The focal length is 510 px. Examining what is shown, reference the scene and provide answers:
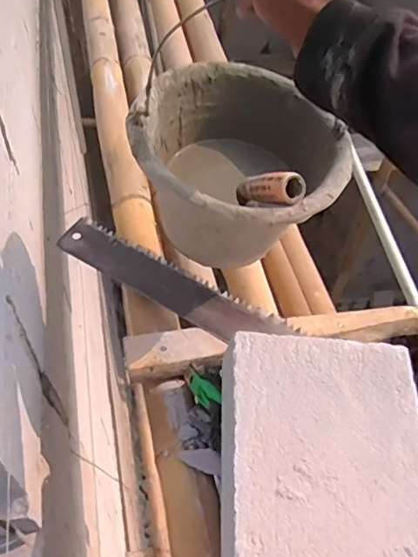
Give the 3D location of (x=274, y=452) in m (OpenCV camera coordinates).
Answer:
(0.062, 0.163, 0.480)

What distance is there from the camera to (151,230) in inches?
32.36

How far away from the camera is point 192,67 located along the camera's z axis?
62.3 cm

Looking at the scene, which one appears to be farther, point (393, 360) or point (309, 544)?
point (393, 360)

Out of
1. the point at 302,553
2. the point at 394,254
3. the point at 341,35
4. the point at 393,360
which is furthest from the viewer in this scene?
the point at 394,254

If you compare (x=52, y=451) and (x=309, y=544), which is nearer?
(x=309, y=544)

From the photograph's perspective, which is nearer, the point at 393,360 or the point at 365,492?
the point at 365,492

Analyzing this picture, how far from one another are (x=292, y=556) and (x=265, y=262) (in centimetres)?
48.1

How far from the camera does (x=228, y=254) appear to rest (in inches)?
23.92

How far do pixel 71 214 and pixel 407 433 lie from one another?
47.66 inches

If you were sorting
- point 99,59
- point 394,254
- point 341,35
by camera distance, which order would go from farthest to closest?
point 99,59 → point 394,254 → point 341,35

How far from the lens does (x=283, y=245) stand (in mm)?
848

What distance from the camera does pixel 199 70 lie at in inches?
24.90

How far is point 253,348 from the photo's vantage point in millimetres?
537

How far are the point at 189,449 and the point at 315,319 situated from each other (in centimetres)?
24.3

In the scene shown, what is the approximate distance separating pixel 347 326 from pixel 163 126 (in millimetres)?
356

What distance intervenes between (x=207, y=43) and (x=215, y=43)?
0.026 meters

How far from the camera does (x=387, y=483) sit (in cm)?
47.9

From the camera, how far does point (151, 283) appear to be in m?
0.708

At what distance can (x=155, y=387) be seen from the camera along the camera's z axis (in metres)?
0.653

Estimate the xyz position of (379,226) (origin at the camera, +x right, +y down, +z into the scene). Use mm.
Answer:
(342, -104, 1033)

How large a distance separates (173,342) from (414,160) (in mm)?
391

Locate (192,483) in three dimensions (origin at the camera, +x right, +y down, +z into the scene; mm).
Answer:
(-19, 232, 580)
